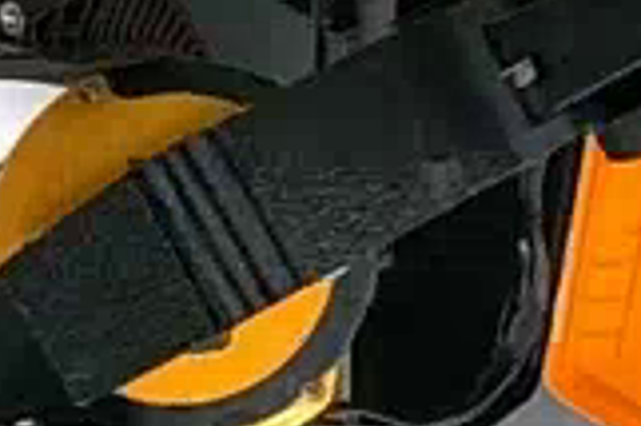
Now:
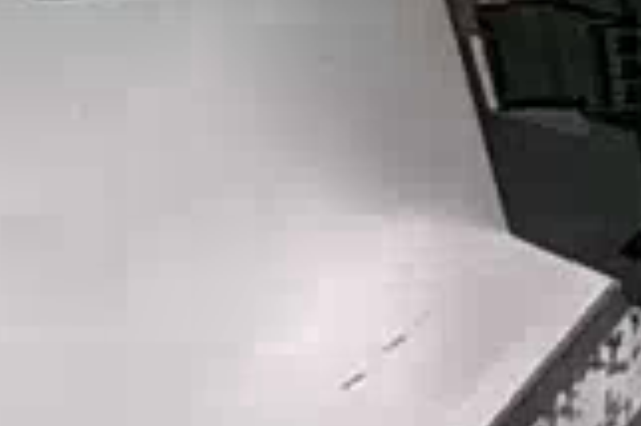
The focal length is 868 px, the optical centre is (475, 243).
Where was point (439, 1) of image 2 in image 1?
hidden
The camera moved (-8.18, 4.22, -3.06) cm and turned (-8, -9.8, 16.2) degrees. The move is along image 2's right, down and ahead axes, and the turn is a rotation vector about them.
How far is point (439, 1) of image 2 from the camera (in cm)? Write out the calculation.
In image 1: hidden, so can't triangulate
Estimated depth ~ 48.7 cm
